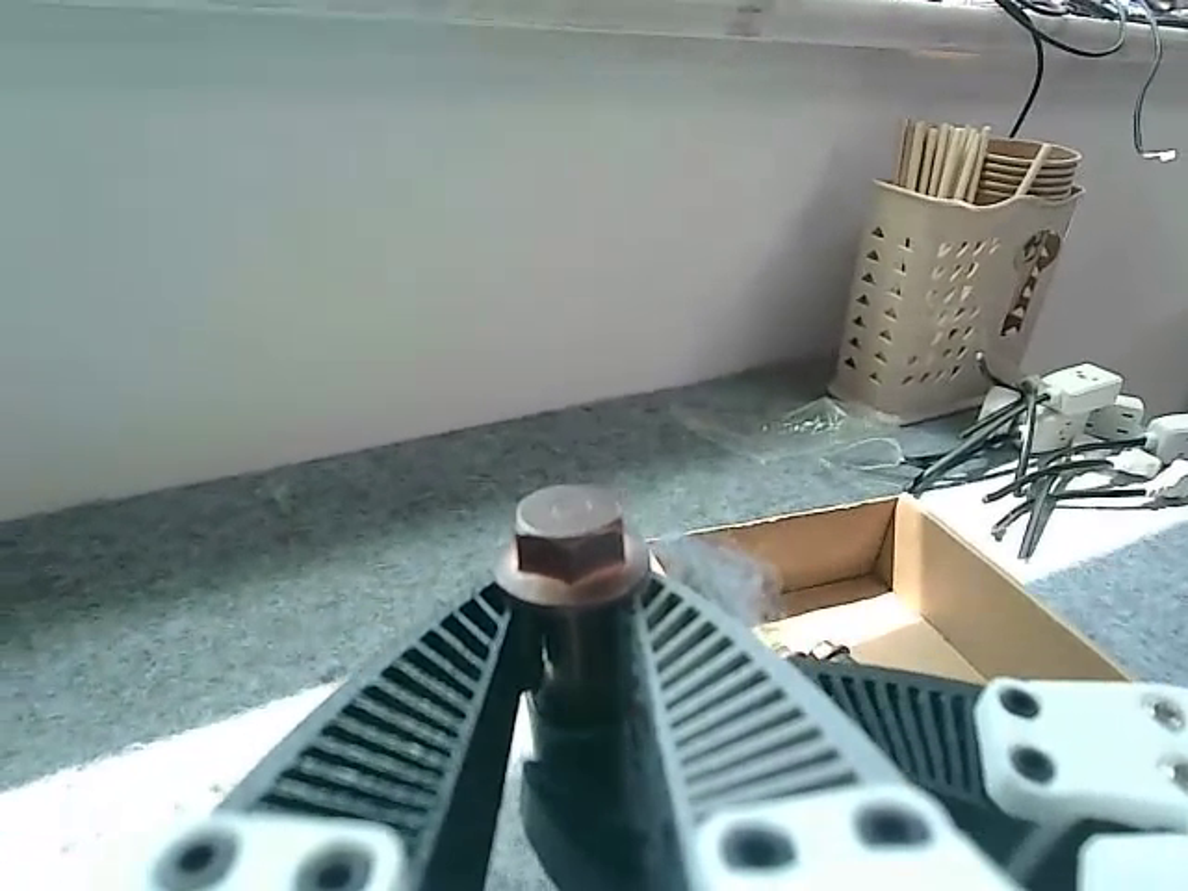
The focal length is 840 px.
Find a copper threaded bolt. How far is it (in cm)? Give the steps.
Pixel: (567, 524)
Edge pixels: (516, 534), (624, 534)
Size in pixels = 624 − 516 = 108 px
Physical size ≈ 1.5 cm
Depth = focal length × physical size / size in pixels = 840 × 1.5 / 108 = 11.7 cm
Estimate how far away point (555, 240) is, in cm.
49.4
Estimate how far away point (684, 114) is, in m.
0.49
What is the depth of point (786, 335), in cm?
62.0
